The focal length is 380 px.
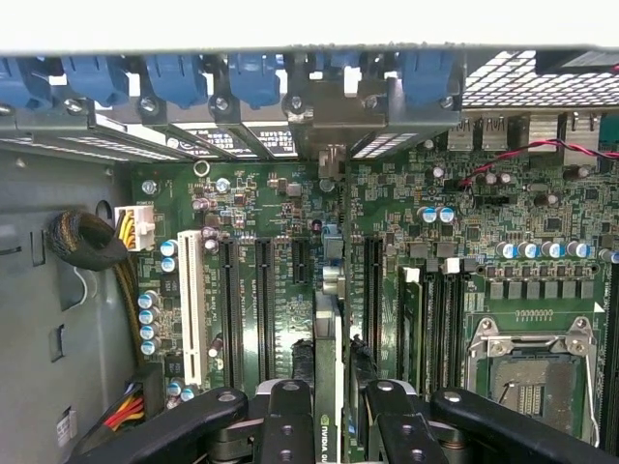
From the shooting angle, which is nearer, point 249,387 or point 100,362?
point 100,362

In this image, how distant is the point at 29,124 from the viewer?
0.104 m

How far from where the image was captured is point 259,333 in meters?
0.222

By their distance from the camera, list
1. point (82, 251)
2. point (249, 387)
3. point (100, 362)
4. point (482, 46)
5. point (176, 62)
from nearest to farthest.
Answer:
point (482, 46)
point (176, 62)
point (82, 251)
point (100, 362)
point (249, 387)

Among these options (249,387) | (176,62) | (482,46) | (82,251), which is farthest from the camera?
(249,387)

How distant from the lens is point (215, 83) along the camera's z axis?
10.1 centimetres

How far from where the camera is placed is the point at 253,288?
8.65 inches

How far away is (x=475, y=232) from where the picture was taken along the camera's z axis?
0.216 m

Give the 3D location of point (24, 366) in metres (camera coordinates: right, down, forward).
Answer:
(-0.109, 0.050, 0.144)

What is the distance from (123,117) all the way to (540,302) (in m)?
0.230

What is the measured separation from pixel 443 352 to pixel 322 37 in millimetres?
203

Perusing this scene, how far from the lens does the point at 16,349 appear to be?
0.461 ft

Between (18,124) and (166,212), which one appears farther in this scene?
(166,212)

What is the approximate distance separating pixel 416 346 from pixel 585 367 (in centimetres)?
10.5

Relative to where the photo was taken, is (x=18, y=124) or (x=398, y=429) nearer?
(x=398, y=429)

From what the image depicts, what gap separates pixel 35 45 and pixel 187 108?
0.132 feet

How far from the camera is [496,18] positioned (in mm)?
63

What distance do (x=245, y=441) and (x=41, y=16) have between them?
98mm

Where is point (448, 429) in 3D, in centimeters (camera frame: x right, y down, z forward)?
(3.4, 4.8, 9.3)

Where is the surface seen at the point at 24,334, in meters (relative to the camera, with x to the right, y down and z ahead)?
(-0.109, 0.038, 0.144)

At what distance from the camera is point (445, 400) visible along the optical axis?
98mm

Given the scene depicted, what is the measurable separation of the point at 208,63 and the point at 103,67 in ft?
0.082

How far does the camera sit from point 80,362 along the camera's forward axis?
17.8 cm
